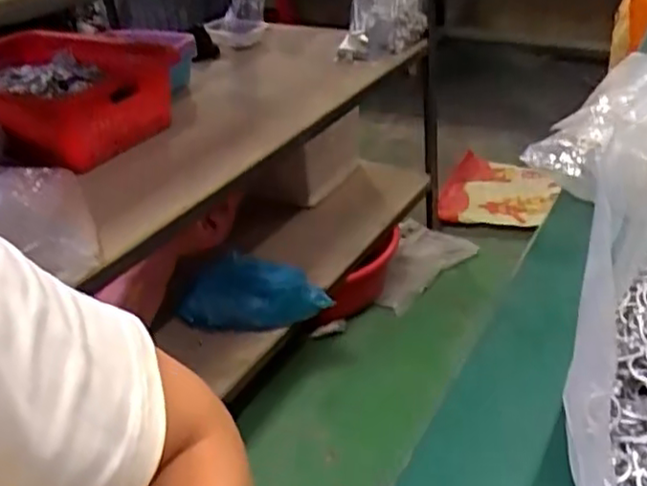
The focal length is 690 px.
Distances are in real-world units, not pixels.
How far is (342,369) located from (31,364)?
1.294 meters

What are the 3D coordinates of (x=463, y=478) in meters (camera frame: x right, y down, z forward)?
(0.094, 0.157, 0.458)

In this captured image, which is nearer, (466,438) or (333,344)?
(466,438)

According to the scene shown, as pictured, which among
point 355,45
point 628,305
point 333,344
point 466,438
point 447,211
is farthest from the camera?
point 447,211

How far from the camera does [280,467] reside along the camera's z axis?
4.318ft

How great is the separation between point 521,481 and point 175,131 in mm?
970

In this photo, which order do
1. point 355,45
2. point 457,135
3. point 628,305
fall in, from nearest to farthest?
point 628,305 → point 355,45 → point 457,135

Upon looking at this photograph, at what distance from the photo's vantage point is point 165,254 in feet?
4.841

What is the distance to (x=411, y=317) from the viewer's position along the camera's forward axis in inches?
64.61

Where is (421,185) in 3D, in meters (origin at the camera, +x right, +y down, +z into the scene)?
(0.238, -0.140, 1.662)

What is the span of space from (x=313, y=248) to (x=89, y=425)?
1.427 metres

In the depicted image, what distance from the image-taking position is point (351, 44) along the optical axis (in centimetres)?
141.5

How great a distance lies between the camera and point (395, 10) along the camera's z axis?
1.324 m

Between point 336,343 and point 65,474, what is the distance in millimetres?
1317

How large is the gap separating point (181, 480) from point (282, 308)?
3.075ft

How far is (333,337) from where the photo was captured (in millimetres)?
1589

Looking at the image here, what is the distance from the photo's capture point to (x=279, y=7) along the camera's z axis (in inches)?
104.72

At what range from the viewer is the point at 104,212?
1.229 m

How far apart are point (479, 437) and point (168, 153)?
91.0cm

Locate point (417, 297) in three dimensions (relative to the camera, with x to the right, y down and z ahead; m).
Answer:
(0.228, 0.131, 1.661)

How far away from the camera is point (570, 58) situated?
2020 millimetres

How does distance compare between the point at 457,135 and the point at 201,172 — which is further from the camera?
the point at 457,135

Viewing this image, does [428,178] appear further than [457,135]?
No
